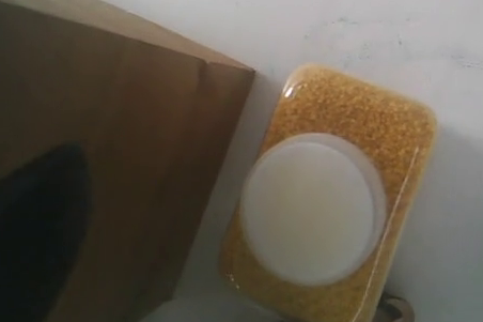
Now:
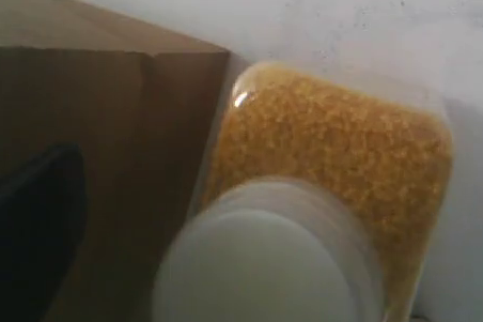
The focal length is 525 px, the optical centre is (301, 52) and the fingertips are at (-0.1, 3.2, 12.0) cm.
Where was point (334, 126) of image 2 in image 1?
[357, 107]
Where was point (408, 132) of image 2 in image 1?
[407, 113]
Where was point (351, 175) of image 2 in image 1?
[367, 140]
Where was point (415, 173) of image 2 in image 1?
[410, 141]
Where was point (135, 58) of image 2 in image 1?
[197, 62]
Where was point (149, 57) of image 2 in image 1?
[205, 63]
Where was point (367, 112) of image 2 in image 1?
[380, 99]
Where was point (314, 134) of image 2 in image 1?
[343, 111]
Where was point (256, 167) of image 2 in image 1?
[302, 132]
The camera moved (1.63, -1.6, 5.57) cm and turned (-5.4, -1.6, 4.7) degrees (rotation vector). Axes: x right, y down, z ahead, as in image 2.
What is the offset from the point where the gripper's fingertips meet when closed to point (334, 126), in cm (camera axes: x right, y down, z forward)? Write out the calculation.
Match in image 1: (357, 107)
Lens distortion: small
Without the rotation = (357, 107) rotated by (5.4, 1.6, -4.7) degrees = (374, 52)
Parallax in y = 52 - 126 = -74 px
Pixels from centre = 52 - 52 = 0 px
Depth = (focal length × move down - pixels from centre × move ahead) / parallax = (525 × (-1.6) - 0 × 5.57) / (-74) = (-840 - 0) / (-74) = -840 / (-74) = 11.4 cm
Right of the camera = (x - centre x) × depth / focal length = (334 - 301) × 11.4 / 525 = 0.7 cm
Down from the camera = (y - centre y) × depth / focal length = (126 - 52) × 11.4 / 525 = 1.6 cm
From the fingertips = (right, down, depth) - fingertips = (0.7, 1.6, 11.4) - (-0.1, 3.2, 12.0) = (0.8, -1.6, -0.6) cm
Would the fingertips close on that exact spot? maybe
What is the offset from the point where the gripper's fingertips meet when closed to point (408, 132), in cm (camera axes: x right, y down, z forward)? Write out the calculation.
Match in image 1: (407, 113)
Lens distortion: small
Without the rotation = (407, 113) rotated by (5.4, 1.6, -4.7) degrees = (424, 54)
Parallax in y = 54 - 132 = -78 px
Pixels from centre = 54 - 52 = 2 px
Depth = (focal length × move down - pixels from centre × move ahead) / parallax = (525 × (-1.6) - 2 × 5.57) / (-78) = (-840 - 11.14) / (-78) = -851.14 / (-78) = 10.9 cm
Right of the camera = (x - centre x) × depth / focal length = (408 - 301) × 10.9 / 525 = 2.2 cm
Down from the camera = (y - centre y) × depth / focal length = (132 - 52) × 10.9 / 525 = 1.7 cm
From the fingertips = (right, down, depth) - fingertips = (2.2, 1.7, 10.9) - (-0.1, 3.2, 12.0) = (2.3, -1.5, -1.1) cm
Would the fingertips close on that exact spot? no
